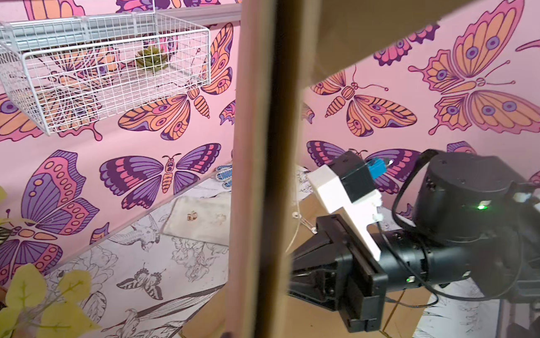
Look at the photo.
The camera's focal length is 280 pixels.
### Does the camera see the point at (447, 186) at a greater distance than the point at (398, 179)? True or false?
false

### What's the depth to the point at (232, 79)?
about 81.9 centimetres

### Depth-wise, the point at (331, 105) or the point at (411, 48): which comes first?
the point at (411, 48)

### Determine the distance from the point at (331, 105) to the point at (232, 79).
about 29.8 centimetres

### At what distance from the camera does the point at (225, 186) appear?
about 80.3 centimetres

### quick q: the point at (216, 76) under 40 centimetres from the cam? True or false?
false

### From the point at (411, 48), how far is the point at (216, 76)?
about 46.9 centimetres

